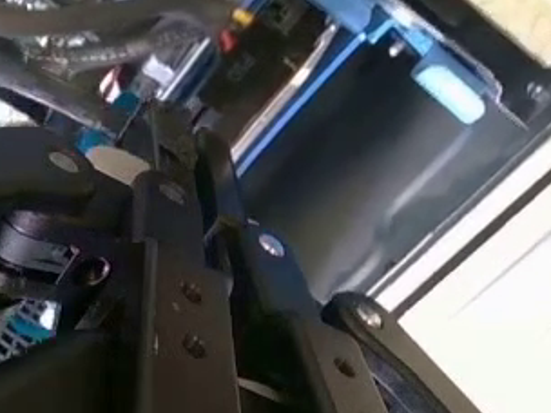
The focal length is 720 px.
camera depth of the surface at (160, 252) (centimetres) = 9.5
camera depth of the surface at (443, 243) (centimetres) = 16.9
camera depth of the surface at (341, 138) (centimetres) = 26.0
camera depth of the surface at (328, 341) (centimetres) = 9.7
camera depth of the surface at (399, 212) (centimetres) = 20.5
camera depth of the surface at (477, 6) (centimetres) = 14.3
